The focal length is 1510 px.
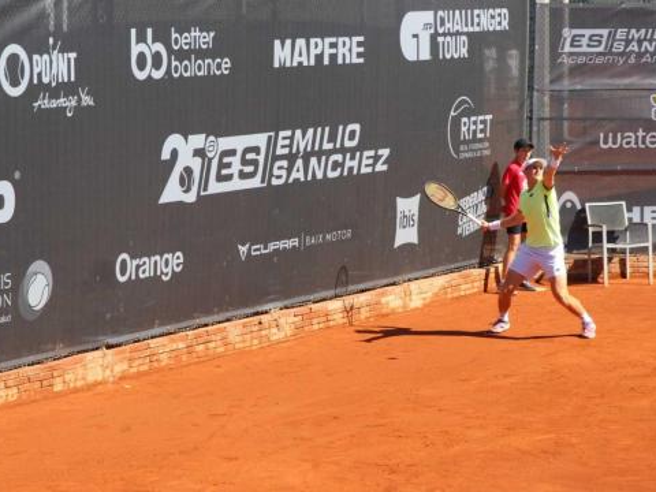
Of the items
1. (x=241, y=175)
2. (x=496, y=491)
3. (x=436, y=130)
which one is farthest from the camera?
(x=436, y=130)

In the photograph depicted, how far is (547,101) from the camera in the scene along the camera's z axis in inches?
773

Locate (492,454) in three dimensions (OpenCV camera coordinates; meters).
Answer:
(1.20, 1.52, 11.03)

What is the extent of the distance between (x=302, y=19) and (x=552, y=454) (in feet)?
20.1

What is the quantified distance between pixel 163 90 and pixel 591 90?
7751 mm

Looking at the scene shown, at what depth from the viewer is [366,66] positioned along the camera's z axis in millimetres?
16474

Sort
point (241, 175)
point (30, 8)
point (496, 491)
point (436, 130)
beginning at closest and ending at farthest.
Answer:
point (496, 491) → point (30, 8) → point (241, 175) → point (436, 130)

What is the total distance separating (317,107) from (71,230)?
3733mm

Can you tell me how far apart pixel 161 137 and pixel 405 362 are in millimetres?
3190

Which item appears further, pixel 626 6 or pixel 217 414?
pixel 626 6

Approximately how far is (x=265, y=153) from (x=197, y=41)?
1.54m

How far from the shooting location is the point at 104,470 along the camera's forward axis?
413 inches

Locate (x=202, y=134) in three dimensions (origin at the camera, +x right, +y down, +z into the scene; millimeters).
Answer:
(-1180, -1051, 14246)

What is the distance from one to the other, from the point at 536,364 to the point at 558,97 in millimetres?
6238

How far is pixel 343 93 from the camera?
635 inches

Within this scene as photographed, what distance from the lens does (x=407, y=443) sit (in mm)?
11335

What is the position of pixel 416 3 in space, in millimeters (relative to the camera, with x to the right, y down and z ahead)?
(1004, -2763, 17215)

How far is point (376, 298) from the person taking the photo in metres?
17.0

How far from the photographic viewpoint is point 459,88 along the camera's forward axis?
59.8 ft

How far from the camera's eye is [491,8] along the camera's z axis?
18664 mm

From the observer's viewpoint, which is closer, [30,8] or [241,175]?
[30,8]

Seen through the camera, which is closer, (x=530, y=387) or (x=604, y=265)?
(x=530, y=387)

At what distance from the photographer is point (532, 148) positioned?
1834 cm
